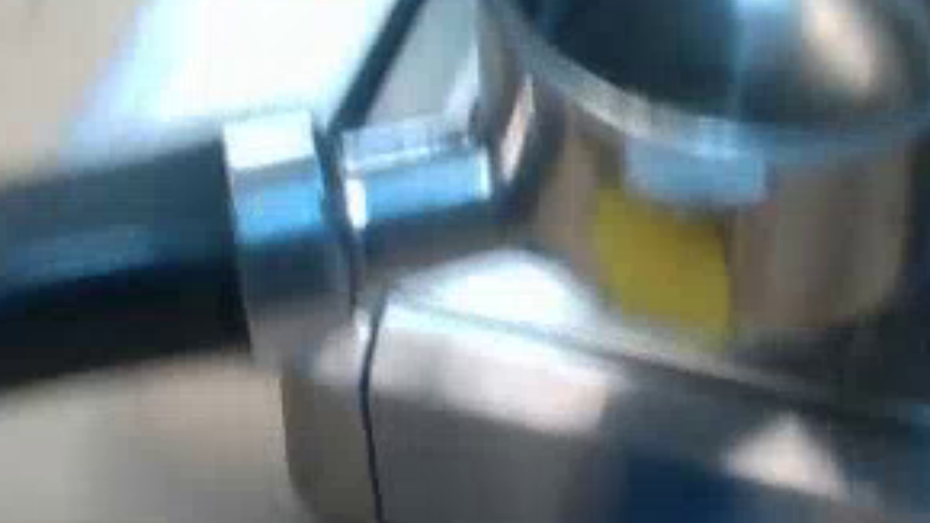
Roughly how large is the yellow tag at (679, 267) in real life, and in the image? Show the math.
True span ≈ 1.6 cm
Edges: (595, 245), (729, 280)
Span in pixels = √((729 − 595)² + (280 − 245)²) = 138 px
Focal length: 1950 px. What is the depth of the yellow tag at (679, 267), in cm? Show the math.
Distance = focal length × true span ÷ span in pixels = 1950 × 1.6 ÷ 138 = 22.6 cm
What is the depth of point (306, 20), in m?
0.385
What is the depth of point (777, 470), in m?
0.311
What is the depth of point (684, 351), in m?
0.322
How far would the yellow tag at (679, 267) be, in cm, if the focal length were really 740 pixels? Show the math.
Distance = focal length × true span ÷ span in pixels = 740 × 1.6 ÷ 138 = 8.6 cm
